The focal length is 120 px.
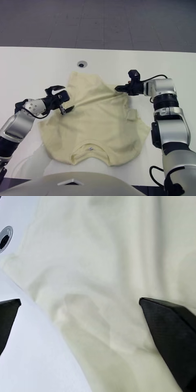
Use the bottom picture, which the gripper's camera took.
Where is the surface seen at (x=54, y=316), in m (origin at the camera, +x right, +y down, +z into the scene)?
(-0.051, 0.026, 0.140)

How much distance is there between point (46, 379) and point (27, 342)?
54 millimetres

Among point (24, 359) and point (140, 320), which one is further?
point (24, 359)

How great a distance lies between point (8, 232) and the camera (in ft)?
0.911

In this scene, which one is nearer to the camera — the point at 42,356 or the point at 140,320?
the point at 140,320

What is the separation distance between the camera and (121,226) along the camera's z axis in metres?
0.125

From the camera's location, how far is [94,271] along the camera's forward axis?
0.126 metres

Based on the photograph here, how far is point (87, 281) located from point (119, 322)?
0.052m

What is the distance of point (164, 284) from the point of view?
0.097 meters

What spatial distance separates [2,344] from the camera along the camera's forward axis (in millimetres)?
74

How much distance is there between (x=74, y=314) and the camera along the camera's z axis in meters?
0.123

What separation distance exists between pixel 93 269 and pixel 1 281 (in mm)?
207

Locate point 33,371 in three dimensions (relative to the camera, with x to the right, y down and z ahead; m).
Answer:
(-0.076, 0.092, 0.138)

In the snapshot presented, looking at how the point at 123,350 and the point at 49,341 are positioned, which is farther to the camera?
the point at 49,341

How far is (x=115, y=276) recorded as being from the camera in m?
0.113

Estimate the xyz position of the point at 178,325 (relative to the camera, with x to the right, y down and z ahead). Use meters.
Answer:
(0.039, 0.016, 0.062)

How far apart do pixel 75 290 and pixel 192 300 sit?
9.7 centimetres

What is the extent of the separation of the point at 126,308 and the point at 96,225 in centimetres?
9.8

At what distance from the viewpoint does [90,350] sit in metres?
0.107

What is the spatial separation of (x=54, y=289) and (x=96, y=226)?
8.5cm

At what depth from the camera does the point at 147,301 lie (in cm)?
8.5
